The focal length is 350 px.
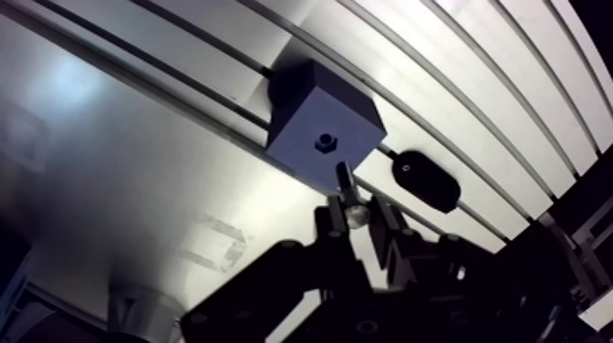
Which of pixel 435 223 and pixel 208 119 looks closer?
pixel 208 119

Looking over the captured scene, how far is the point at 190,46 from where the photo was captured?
1.016 feet

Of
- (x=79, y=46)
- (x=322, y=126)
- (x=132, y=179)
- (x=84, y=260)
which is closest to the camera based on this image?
(x=322, y=126)

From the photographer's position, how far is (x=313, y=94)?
264 mm

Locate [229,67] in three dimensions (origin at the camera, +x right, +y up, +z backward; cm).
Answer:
(-6.2, 10.3, -32.3)

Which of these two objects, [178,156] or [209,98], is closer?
[209,98]

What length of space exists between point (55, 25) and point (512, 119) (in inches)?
20.48

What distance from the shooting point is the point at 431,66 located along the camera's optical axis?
0.323 m

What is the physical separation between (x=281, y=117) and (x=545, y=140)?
33.0 centimetres

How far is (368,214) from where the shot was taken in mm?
171

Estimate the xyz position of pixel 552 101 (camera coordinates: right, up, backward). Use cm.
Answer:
(30.7, 8.7, -32.5)

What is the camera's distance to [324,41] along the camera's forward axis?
305 mm

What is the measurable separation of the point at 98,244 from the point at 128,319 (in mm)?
131

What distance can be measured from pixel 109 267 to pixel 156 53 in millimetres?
366

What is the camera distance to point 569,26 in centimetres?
26.9

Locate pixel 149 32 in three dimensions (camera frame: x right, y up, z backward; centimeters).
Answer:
(-14.0, 13.9, -30.0)

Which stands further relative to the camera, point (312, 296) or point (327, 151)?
point (312, 296)

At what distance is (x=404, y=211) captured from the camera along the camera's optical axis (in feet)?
1.417

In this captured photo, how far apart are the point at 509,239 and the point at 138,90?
54.0 cm

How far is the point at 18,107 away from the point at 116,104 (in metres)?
0.153

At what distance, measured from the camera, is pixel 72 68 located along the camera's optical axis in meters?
0.306

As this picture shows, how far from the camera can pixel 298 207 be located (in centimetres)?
41.1

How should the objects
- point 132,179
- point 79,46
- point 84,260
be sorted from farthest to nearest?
point 84,260
point 132,179
point 79,46
